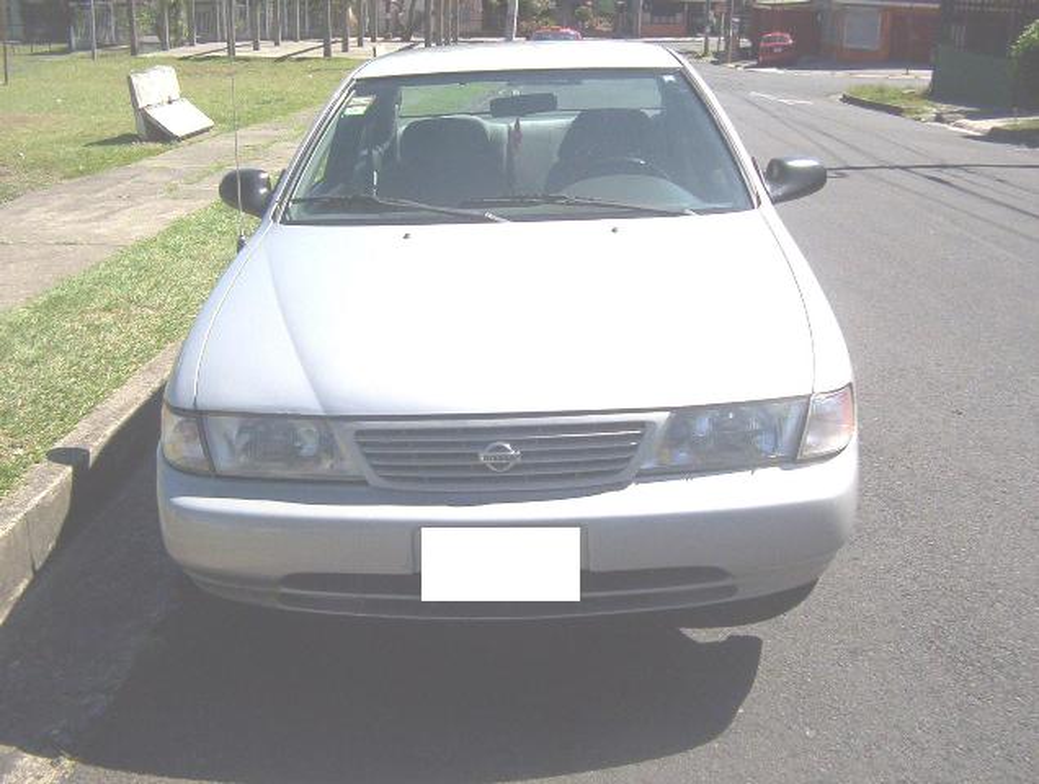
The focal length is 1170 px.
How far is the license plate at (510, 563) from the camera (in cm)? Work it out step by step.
Edges: (420, 563), (580, 563)
Actual size: about 32.6 cm
Apparent size = 580 - 420 = 160 px
Depth = focal length * actual size / apparent size = 1170 * 32.6 / 160 = 238.4 cm
